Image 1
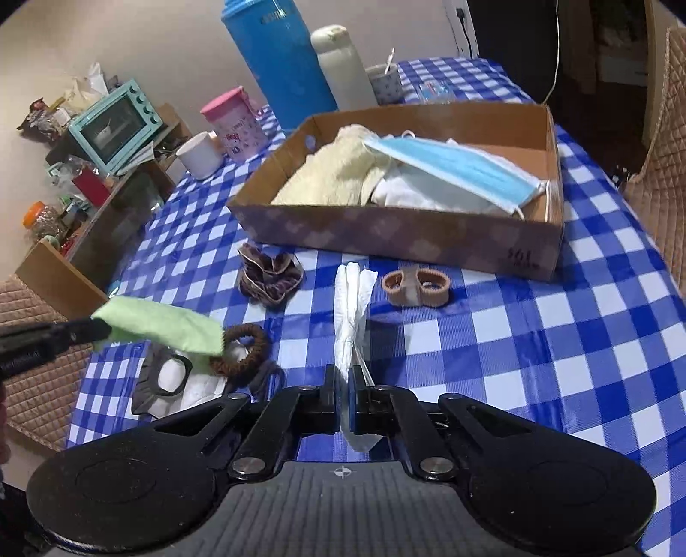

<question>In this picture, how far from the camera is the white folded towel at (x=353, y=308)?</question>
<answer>15.5 centimetres</answer>
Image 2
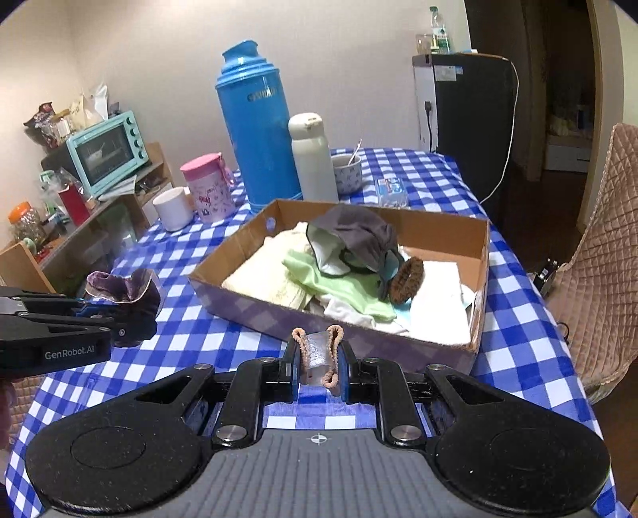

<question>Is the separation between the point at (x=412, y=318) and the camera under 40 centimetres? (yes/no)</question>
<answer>yes</answer>
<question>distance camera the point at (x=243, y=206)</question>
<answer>66.0 centimetres</answer>
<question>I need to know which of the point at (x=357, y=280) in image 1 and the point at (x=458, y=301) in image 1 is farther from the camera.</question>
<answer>the point at (x=458, y=301) in image 1</answer>
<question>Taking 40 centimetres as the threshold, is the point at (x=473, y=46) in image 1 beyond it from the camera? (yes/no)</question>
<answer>yes</answer>
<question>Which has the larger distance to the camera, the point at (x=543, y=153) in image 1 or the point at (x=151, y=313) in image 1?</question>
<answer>the point at (x=543, y=153) in image 1</answer>
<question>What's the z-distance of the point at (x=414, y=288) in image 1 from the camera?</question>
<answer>24.5 centimetres</answer>
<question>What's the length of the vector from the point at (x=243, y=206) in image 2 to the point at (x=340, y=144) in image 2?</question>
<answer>73.2 centimetres</answer>
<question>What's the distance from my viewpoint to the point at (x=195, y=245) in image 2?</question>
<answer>56.2 centimetres</answer>
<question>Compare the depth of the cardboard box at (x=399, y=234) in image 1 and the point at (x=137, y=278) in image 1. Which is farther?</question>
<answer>the point at (x=137, y=278) in image 1</answer>
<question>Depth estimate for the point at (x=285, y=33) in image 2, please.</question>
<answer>89.8 centimetres</answer>
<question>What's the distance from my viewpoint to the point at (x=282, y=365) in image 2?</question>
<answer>10.0 centimetres</answer>
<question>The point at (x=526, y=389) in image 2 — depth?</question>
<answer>22.5 centimetres</answer>
